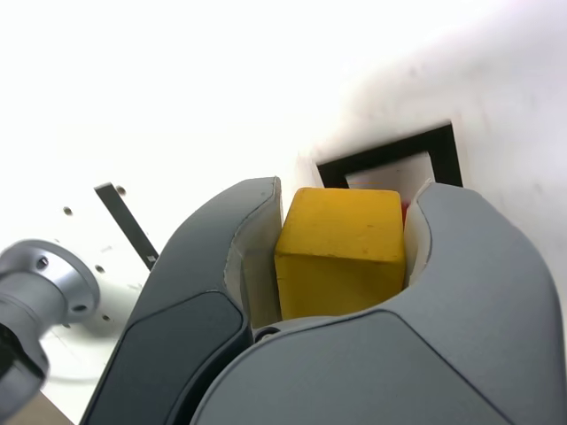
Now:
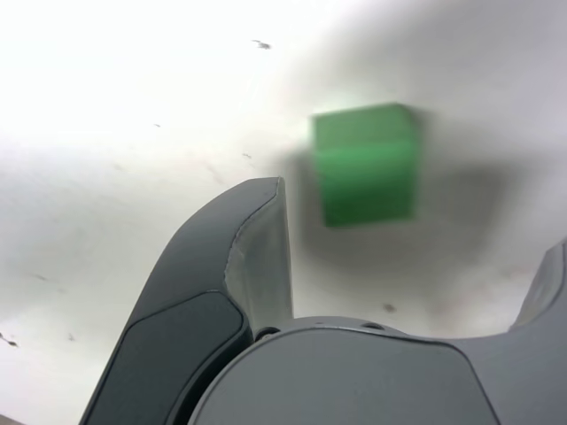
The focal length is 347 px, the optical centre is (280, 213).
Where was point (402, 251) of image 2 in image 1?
out of view
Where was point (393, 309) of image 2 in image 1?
out of view
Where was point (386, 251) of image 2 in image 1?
out of view
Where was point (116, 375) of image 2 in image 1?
on the gripper
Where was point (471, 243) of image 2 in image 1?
out of view
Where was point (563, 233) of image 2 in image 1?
out of view
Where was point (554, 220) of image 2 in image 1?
out of view
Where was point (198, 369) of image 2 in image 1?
on the gripper
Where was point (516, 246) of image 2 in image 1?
out of view
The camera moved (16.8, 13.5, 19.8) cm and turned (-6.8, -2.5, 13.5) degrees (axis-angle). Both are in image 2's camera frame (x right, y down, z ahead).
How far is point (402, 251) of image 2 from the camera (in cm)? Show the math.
In image 1: out of view, so can't triangulate
Estimated depth ≈ 21.7 cm
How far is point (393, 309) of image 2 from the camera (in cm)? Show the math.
In image 1: out of view, so can't triangulate
Estimated depth ≈ 25.1 cm
